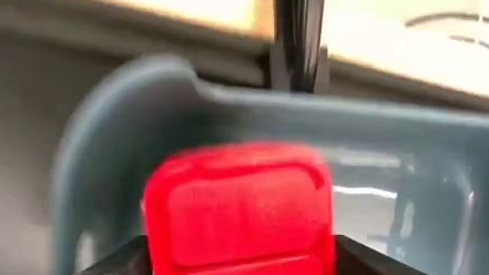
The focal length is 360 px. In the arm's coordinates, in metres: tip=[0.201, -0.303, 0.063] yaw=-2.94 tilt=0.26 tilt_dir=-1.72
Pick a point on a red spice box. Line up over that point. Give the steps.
Red spice box: pixel (242, 267)
Spot straight below the gripper: (249, 253)
Offset right in the picture ≈ -0.005 m
Offset up in the picture ≈ 0.000 m
Picture right, in the arm's axes = (cos(yaw), sin(yaw)) = (cos(-2.94), sin(-2.94)) = (-0.980, -0.200)
Picture up, in the arm's axes = (-sin(yaw), cos(yaw)) = (0.200, -0.980)
Move = offset right * picture right + offset up * picture up = -0.005 * (-0.980, -0.200) + 0.000 * (0.200, -0.980) = (0.005, 0.001) m
Target = tip + move = (0.201, -0.303) + (0.005, 0.001) = (0.206, -0.302) m
Distance to move = sqrt(0.005^2 + 0.001^2) = 0.005 m
Lined up before moving (within 0.02 m)? 0.005 < 0.02, so yes
